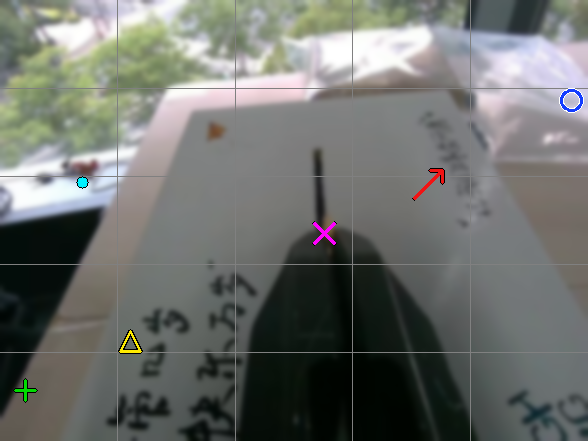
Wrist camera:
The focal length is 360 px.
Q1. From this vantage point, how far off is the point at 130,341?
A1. about 9.6 cm

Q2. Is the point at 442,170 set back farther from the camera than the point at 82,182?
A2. no

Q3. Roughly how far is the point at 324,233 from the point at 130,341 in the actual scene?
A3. about 6.0 cm

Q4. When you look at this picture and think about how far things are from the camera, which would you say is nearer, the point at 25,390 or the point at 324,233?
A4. the point at 324,233

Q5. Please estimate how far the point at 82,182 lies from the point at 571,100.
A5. about 96.6 cm

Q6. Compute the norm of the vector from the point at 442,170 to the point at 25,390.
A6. about 26.6 cm

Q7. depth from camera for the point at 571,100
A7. about 34.7 cm

